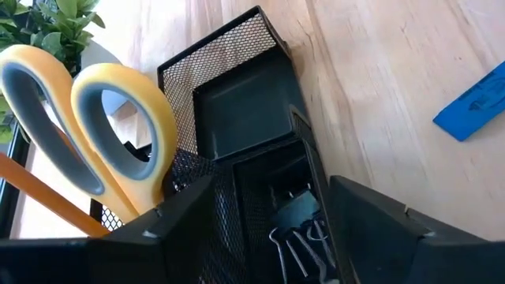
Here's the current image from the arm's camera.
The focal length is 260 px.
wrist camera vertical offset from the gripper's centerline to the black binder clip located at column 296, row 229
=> Down by 5.9 cm.
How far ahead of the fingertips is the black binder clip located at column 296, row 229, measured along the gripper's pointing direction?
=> 4.8 cm.
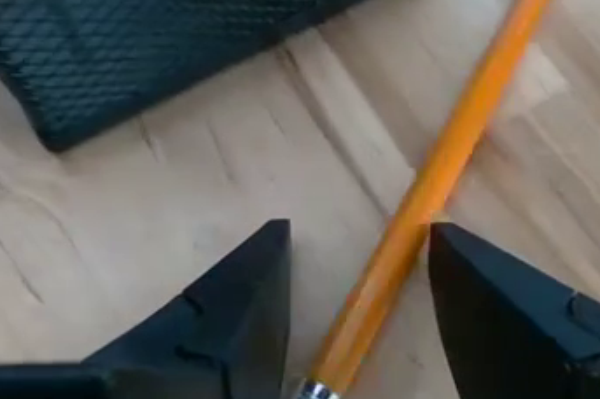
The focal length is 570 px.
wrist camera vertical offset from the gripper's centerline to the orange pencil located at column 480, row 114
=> Up by 2.0 cm.
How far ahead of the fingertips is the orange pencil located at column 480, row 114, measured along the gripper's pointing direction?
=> 2.1 cm.
